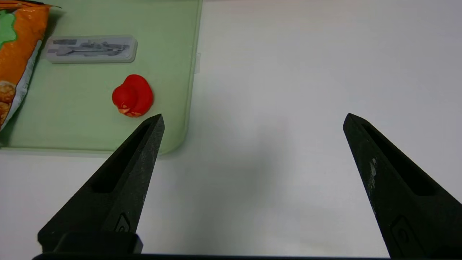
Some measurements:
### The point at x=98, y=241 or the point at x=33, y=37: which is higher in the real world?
The point at x=98, y=241 is higher.

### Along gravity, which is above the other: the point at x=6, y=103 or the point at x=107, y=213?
It's the point at x=107, y=213.

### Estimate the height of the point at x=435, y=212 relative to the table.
Its height is 18.3 centimetres.

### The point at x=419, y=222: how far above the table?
Its height is 18.1 centimetres.

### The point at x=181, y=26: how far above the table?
Its height is 0.0 centimetres.

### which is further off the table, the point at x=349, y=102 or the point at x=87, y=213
The point at x=87, y=213 is higher.

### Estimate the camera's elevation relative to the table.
It's 25.7 centimetres up.

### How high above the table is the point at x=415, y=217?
It's 18.0 centimetres up.

